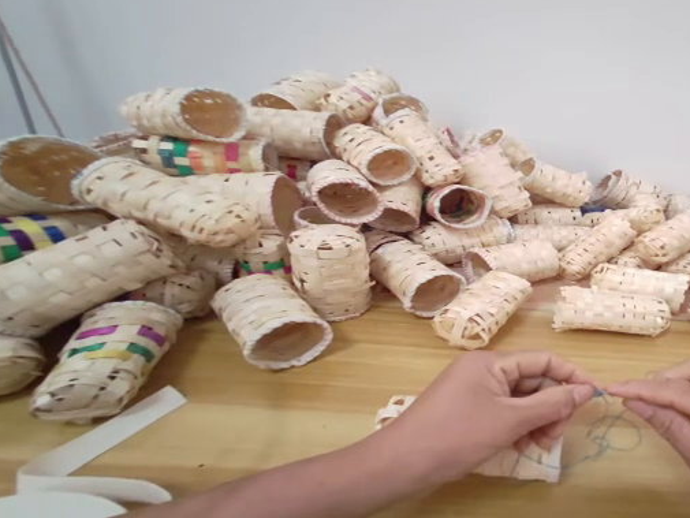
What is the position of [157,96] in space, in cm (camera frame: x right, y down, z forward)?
(-14.9, -19.1, 48.7)

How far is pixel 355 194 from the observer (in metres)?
0.542

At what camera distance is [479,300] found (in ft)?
1.266

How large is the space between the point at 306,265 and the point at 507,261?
0.656ft

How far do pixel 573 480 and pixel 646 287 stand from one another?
271mm

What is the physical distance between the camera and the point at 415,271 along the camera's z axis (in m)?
0.427

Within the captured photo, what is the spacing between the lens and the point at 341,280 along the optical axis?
0.429 metres

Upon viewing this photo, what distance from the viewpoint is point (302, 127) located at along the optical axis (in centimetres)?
52.2

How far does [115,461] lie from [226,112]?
1.271 feet

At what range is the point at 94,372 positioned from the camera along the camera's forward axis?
36.2 cm

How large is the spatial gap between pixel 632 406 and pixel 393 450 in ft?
0.423

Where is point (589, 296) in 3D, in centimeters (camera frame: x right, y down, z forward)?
(22.3, 5.0, 36.7)

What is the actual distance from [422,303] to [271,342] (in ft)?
0.483

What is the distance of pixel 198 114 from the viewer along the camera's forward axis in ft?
1.773

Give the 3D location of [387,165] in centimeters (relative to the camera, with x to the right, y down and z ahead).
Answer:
(4.9, -14.5, 53.2)

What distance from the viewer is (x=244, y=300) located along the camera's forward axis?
1.356 ft

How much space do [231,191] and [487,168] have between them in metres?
0.262

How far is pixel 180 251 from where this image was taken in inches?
19.84
